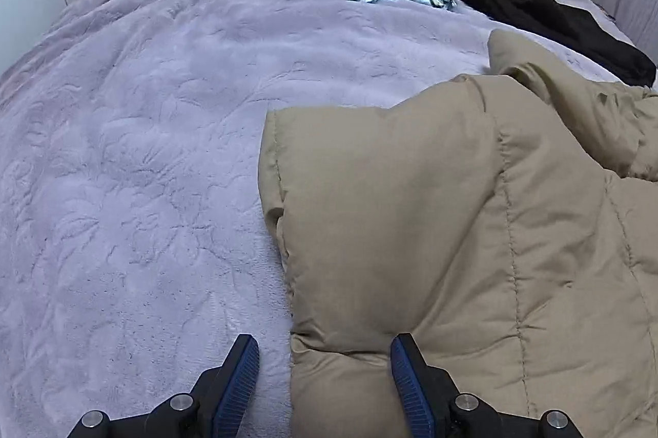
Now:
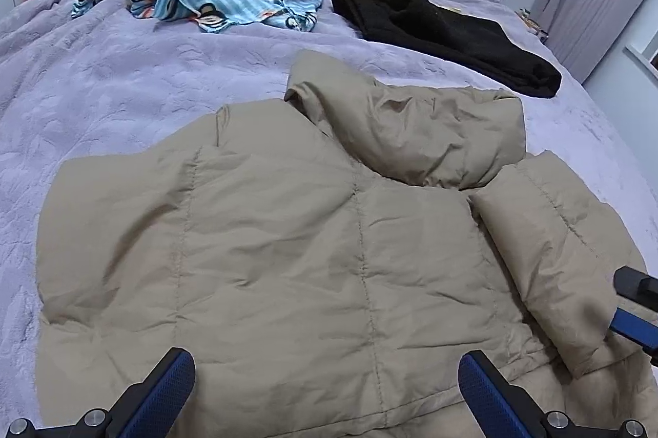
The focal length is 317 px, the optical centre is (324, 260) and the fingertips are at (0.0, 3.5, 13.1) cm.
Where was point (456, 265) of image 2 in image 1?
out of view
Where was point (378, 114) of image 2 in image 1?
[598, 106]
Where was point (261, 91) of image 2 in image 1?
[458, 67]
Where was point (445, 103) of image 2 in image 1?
[624, 99]
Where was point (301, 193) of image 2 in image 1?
[587, 179]
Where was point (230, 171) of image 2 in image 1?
[533, 152]
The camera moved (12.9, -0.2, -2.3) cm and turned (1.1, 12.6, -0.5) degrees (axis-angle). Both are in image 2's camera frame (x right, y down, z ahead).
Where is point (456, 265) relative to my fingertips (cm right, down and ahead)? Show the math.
In image 1: out of view, so can't triangulate
Depth by eye ~ 18.6 cm
Right of the camera ~ 8.3 cm
Down from the camera ~ 0.3 cm
From the fingertips = (right, down, depth) - fingertips = (8.3, 0.3, 18.6) - (0.0, 3.5, 13.1) = (8.3, -3.2, 5.5) cm
Between the fingers? no
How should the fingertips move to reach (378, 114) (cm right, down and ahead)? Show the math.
In image 1: (598, 106)
Lens distortion: too large to triangulate
Depth by eye ~ 21.8 cm
Right of the camera ~ 4.1 cm
Down from the camera ~ -11.0 cm
From the fingertips = (right, down, depth) - fingertips = (4.1, -11.0, 21.8) - (0.0, 3.5, 13.1) = (4.1, -14.5, 8.7) cm
Between the fingers? no
